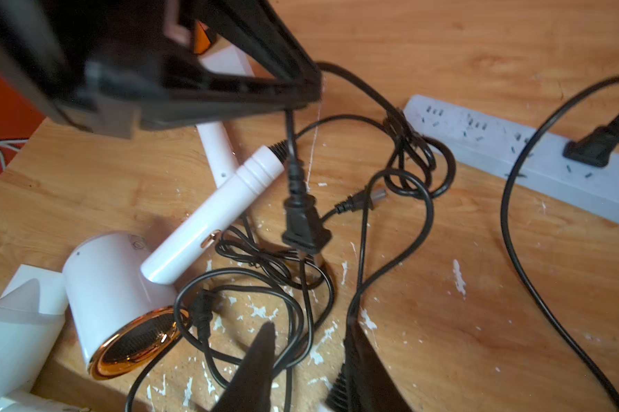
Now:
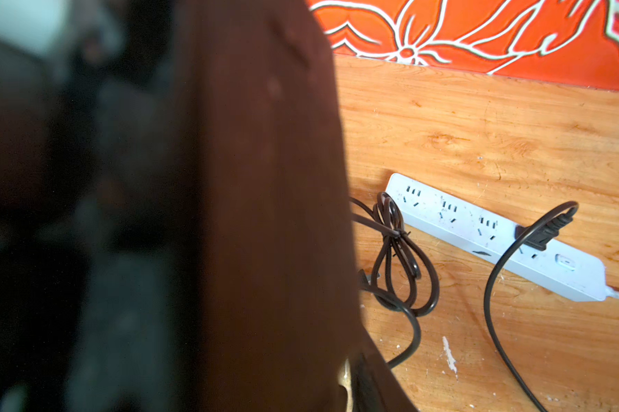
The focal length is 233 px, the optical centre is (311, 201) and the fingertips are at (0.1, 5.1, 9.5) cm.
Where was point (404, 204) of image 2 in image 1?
[421, 125]
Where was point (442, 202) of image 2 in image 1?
[468, 120]
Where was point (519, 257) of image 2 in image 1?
[566, 176]
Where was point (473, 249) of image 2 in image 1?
[505, 171]
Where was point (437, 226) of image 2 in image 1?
[459, 145]
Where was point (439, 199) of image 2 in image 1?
[465, 117]
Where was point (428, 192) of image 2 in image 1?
[452, 111]
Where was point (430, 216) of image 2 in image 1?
[451, 135]
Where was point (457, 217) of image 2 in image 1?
[485, 135]
